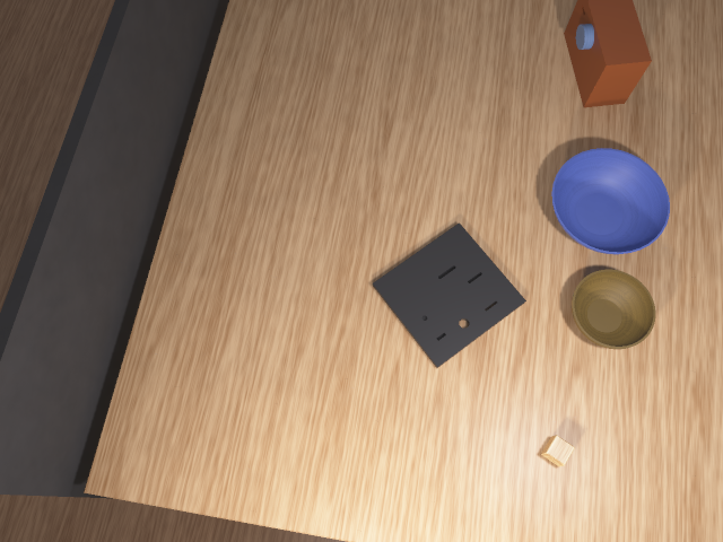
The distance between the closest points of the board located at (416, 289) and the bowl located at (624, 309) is 6.8 cm.
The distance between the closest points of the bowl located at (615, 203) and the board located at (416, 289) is 11.6 cm.
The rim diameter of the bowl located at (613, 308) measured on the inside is 11.8 cm.
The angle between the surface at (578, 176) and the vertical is 44°.
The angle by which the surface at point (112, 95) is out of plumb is 0°.
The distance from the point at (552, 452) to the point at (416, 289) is 31.3 cm.
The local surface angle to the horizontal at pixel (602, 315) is 0°.
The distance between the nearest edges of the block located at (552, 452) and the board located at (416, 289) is 18.0 cm.
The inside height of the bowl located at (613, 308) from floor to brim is 4.2 cm.
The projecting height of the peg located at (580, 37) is 1.6 cm.
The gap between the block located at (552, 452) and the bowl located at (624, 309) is 14.9 cm.
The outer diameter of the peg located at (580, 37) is 4.0 cm.
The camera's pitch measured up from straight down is 20°.
